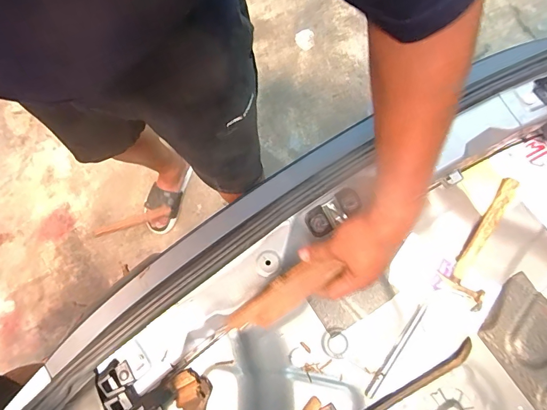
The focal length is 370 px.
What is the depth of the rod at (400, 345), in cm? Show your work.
Opposite edges: (425, 303), (367, 396)
True size parallel to the image plane: about 21.5 cm
Size in the image = sqrt((425 - 367)^2 + (396 - 303)^2) = 110 px
Depth = focal length * true size / size in the image = 370 * 21.5 / 110 = 72.3 cm
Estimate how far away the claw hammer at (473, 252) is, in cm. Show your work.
Opposite edges: (511, 178), (470, 310)
True size parallel to the image plane: about 26.4 cm
Size in the image = sqrt((511 - 470)^2 + (310 - 178)^2) = 138 px
Depth = focal length * true size / size in the image = 370 * 26.4 / 138 = 70.8 cm
